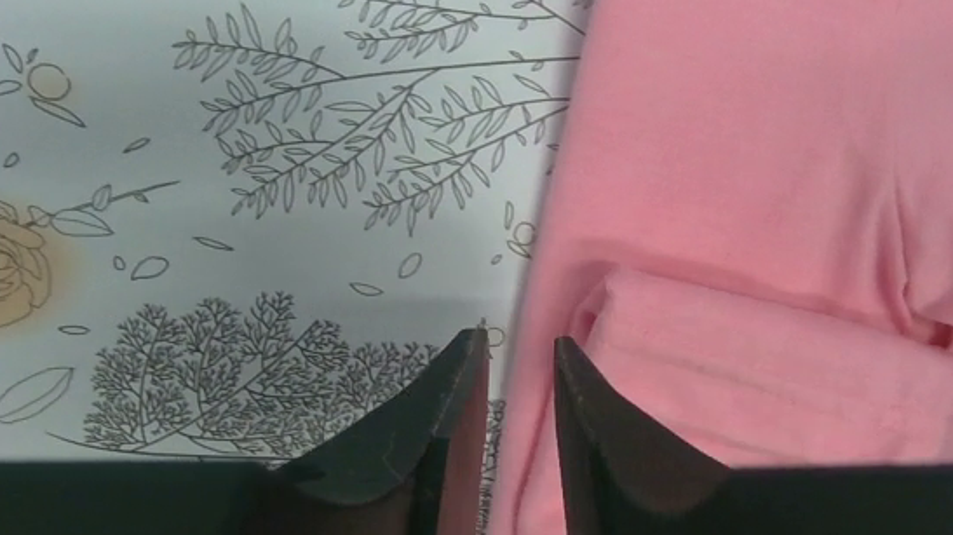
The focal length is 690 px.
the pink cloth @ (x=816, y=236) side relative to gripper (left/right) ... Right.
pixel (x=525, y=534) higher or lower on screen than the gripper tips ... Lower.
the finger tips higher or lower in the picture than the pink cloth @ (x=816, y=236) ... Lower.
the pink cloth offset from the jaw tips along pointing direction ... 1.7 inches.
